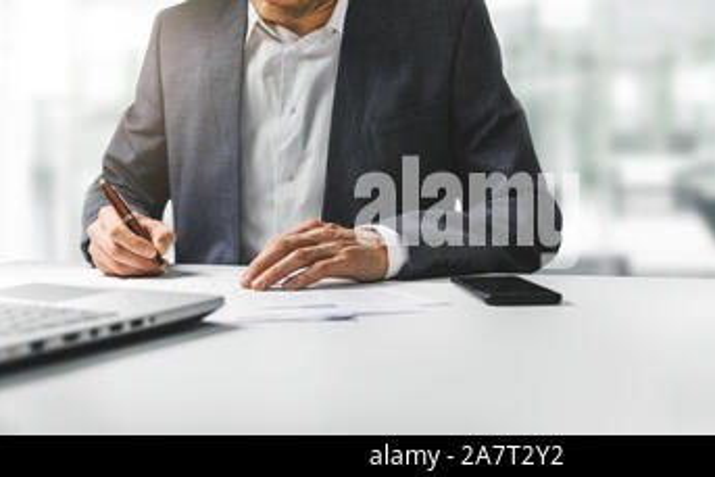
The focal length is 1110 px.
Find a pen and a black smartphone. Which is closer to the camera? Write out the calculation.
Pen: at (128, 215), depth ≈ 142.1 cm
Black smartphone: at (507, 290), depth ≈ 120.7 cm
Comparison: 120.7 < 142.1
Closer: black smartphone
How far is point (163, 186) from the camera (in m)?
1.857
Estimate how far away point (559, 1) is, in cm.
469.1
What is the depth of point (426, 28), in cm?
171.2
